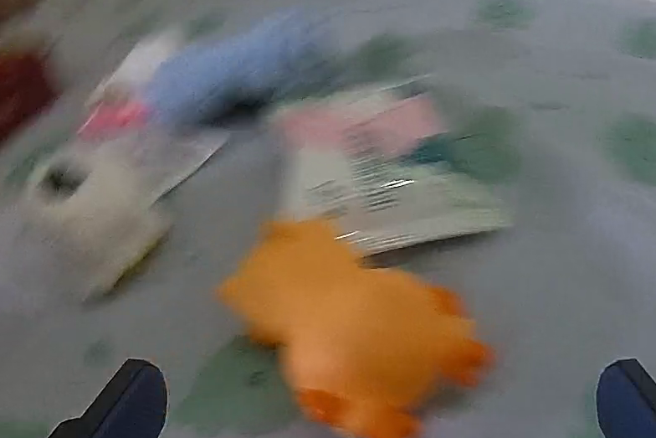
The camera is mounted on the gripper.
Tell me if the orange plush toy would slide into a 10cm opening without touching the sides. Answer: yes
